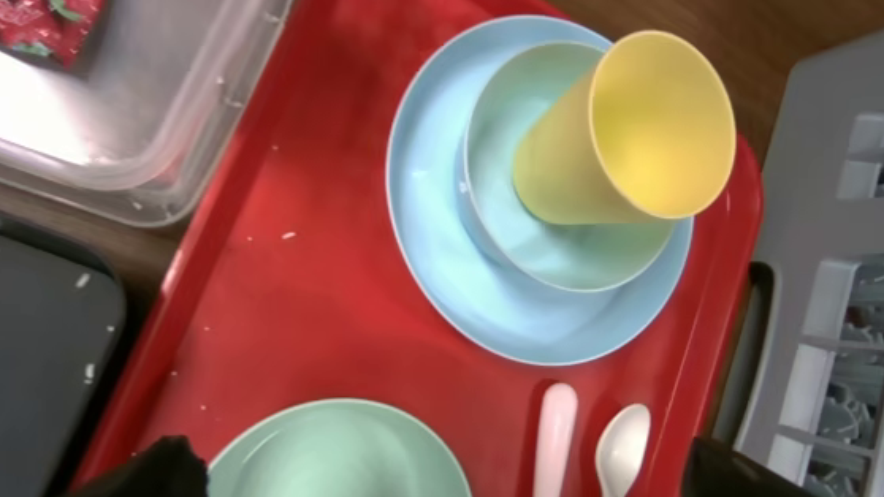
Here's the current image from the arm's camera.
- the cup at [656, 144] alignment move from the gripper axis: right: 0.094 m / up: 0.027 m
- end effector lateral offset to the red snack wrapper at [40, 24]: left: 0.160 m
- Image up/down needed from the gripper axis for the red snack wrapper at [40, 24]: up
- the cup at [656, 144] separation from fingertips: 0.186 m
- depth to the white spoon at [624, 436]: 0.296 m
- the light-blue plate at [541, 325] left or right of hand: right
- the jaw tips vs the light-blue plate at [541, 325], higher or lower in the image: lower
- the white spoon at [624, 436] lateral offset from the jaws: right: 0.105 m
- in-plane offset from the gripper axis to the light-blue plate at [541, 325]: right: 0.054 m / down: 0.074 m
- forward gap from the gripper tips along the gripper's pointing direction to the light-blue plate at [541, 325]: 0.173 m
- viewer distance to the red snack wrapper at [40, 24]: 0.203 m
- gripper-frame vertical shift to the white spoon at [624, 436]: down: 0.138 m
